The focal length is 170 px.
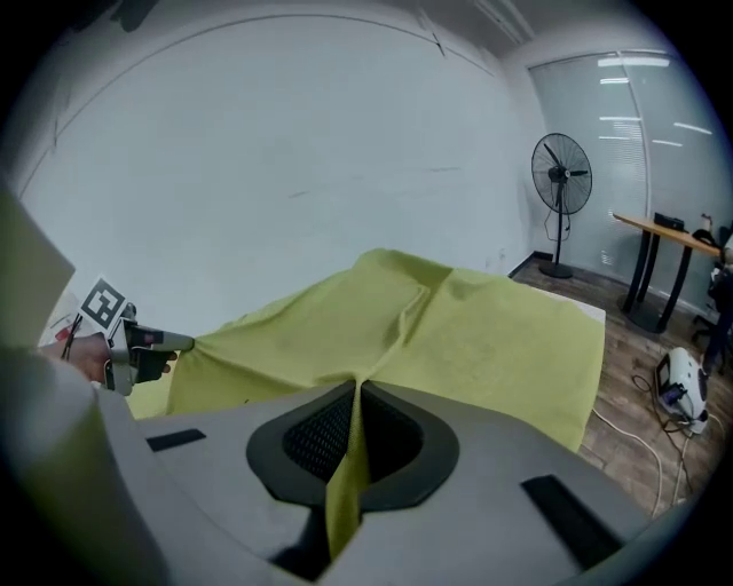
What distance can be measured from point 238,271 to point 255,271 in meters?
0.067

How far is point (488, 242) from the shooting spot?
3.732 ft

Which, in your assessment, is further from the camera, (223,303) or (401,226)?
(401,226)

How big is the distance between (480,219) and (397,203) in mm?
714

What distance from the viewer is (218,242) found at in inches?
19.89

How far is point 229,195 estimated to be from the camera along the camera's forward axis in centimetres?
47.5

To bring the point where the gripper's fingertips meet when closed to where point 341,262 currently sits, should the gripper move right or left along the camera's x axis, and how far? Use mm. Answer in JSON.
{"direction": "left", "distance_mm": 97}

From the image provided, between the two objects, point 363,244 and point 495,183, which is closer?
point 363,244

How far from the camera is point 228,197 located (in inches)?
18.74

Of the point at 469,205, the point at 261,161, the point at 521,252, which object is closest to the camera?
the point at 261,161

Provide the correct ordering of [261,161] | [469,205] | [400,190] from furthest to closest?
[469,205] → [400,190] → [261,161]

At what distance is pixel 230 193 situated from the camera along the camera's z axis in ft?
1.562

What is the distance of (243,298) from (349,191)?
608mm

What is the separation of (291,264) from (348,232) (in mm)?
270

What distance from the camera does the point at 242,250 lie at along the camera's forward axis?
1.813ft

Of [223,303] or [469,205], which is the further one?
[469,205]

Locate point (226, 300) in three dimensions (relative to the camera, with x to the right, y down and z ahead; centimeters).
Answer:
(-55.0, 2.9, 57.1)

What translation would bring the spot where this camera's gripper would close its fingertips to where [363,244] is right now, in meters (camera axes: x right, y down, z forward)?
(-0.004, -0.268, 0.639)

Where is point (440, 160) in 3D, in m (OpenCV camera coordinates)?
(0.410, -0.732, 0.775)

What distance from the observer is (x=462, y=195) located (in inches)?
35.52

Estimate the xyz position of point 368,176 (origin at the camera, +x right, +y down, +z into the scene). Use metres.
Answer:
(0.009, -0.501, 0.663)

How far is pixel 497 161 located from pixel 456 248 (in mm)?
890

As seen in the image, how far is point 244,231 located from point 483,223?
1423 millimetres

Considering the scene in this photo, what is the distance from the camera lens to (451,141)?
0.763 m

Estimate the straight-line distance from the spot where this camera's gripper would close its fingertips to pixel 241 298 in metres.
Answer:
0.690

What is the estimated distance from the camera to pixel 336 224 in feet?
2.208
